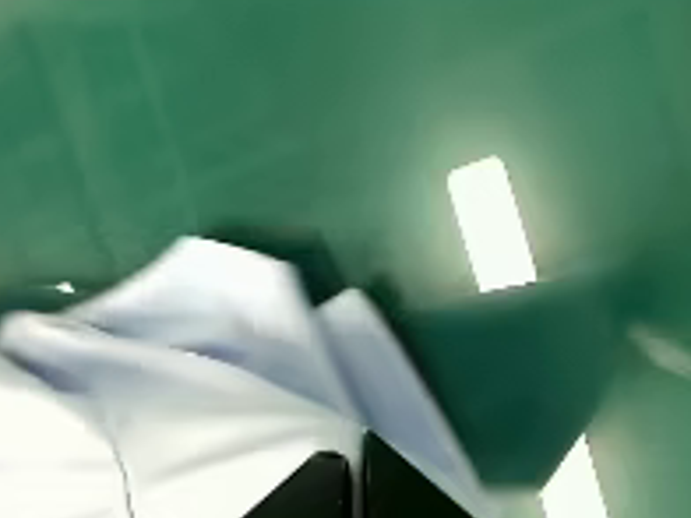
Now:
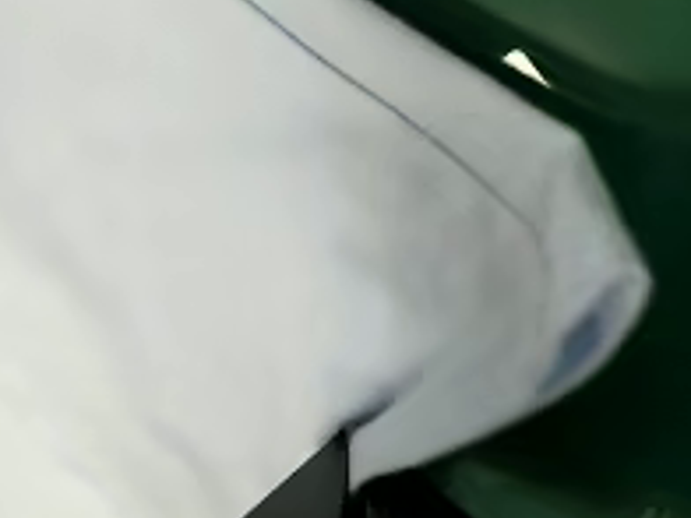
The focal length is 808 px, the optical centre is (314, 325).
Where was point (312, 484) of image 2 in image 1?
on the gripper
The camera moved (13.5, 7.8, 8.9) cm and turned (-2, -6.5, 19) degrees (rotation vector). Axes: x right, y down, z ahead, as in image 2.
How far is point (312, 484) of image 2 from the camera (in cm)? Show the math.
In image 1: it moves with the camera, so can't triangulate
Depth: about 13.9 cm
